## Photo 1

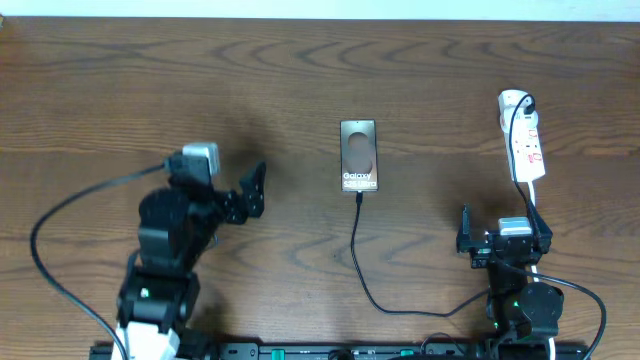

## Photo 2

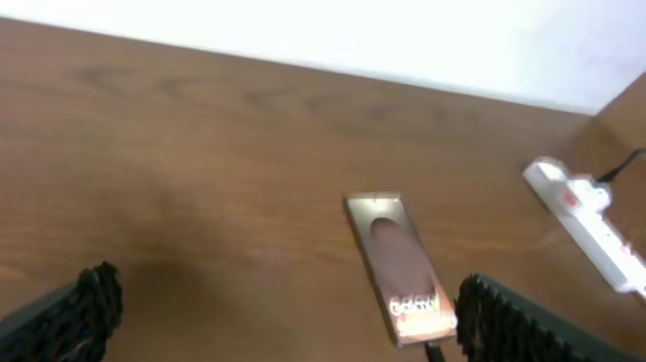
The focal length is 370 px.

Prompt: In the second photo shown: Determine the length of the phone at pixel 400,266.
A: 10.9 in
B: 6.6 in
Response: B: 6.6 in

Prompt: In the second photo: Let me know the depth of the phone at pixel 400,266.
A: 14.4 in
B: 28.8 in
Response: A: 14.4 in

